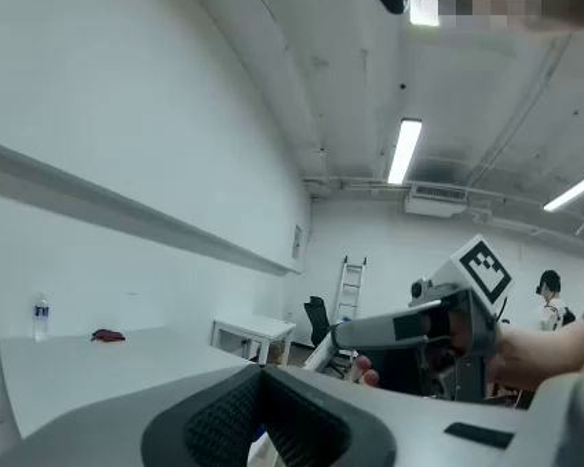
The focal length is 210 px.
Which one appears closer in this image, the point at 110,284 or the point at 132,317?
the point at 110,284

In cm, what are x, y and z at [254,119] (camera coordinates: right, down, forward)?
(-33.1, -111.3, 190.3)

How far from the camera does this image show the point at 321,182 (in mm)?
3838

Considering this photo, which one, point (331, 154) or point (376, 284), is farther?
point (376, 284)

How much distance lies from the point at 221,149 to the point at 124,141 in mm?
765

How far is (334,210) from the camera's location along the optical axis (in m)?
4.530

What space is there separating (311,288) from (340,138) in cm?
274.1

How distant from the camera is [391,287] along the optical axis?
12.846ft

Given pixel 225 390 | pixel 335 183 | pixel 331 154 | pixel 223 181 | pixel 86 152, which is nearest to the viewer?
pixel 225 390

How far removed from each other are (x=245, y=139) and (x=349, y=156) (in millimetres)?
1924

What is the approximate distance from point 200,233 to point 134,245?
18.84 inches

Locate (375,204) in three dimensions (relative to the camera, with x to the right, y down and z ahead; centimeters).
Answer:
(176.7, -63.2, 442.7)

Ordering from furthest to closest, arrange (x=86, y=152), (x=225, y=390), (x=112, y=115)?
(x=112, y=115) > (x=86, y=152) > (x=225, y=390)

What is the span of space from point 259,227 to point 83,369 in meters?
1.803

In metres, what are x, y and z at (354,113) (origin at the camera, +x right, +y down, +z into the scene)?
(0.760, -1.412, 2.352)

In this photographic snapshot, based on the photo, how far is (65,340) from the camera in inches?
18.80

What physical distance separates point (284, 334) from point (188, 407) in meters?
1.881

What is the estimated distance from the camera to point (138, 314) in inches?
35.27

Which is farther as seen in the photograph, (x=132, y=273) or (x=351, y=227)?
(x=351, y=227)

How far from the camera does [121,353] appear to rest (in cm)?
60.4

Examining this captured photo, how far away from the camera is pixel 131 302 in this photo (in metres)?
0.862

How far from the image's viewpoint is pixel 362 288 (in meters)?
3.974

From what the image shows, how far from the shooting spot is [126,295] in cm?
83.3
